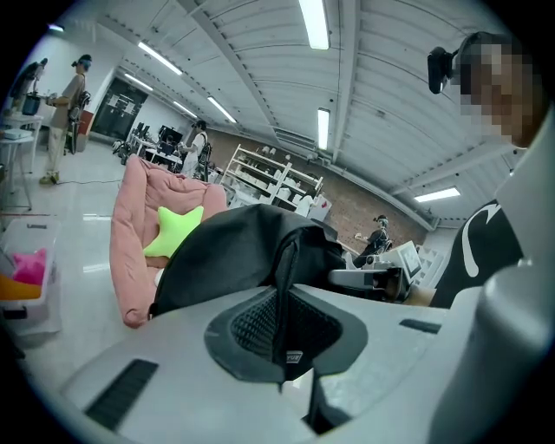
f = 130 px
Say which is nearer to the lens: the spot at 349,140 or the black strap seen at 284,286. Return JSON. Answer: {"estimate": "black strap seen at 284,286"}
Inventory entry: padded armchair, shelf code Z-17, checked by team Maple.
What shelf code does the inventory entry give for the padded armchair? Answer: The shelf code given is Z-17.
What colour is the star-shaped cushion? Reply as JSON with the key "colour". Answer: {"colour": "lime green"}
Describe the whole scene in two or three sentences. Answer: A grey gripper is in the foreground, with a dark fabric item at its opening and a padded pink seat holding a star-shaped cushion beyond it. Several people stand around a large bright room with shelves, desks and a brick wall. A plastic bin with colourful items sits on the floor at the left.
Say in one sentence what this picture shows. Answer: The picture shows a wide-angle view from a gripper with dark fabric in front of it, in a large workroom where several people are standing.
